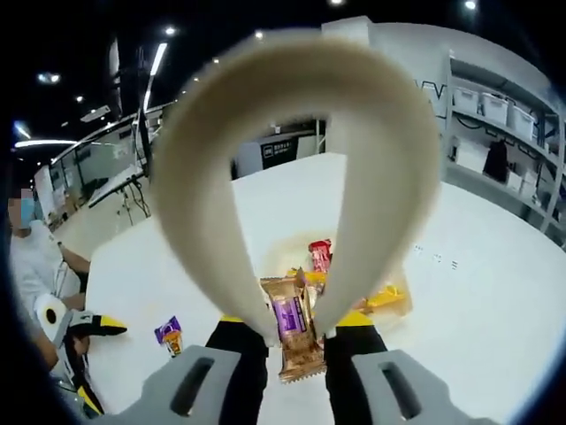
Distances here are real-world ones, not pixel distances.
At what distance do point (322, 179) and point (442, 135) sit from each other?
1.876 meters

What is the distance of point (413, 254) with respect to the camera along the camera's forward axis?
0.291 metres

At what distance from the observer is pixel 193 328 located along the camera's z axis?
0.620 ft

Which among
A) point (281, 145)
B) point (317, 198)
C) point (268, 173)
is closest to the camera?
point (317, 198)

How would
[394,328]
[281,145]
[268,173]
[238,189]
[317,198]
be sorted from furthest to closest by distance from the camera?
[281,145], [268,173], [238,189], [317,198], [394,328]

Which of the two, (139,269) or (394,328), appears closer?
(394,328)

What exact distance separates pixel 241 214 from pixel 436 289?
1.411ft

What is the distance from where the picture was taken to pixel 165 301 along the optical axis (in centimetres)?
22.0

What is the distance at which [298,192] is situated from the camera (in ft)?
1.725

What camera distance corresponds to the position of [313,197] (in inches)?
19.71

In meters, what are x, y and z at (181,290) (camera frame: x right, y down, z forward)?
(-0.176, 0.112, 0.242)

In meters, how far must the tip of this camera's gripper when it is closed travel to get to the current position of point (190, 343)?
0.177

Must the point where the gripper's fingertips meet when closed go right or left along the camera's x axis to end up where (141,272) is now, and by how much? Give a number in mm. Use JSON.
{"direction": "left", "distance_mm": 307}

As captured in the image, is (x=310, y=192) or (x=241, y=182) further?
(x=241, y=182)

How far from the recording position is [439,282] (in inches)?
8.92

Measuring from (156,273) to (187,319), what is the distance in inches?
5.26

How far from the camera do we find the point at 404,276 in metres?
0.216

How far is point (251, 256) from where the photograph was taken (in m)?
0.312

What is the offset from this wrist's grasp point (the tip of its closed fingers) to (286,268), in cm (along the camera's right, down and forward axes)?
(-2.0, 1.9, 15.0)

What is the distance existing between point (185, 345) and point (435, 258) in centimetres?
42.9

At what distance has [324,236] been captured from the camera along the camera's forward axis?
0.327 metres

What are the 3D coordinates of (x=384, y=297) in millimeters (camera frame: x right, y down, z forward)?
(112, 95, 194)

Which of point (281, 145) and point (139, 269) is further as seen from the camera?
point (281, 145)

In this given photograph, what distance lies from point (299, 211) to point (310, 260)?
0.568ft

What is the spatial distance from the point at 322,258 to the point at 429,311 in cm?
18.5

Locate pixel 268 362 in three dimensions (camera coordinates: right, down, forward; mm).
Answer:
(-27, 157, 160)

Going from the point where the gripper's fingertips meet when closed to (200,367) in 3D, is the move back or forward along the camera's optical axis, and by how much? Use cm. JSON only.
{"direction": "back", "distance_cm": 8.2}
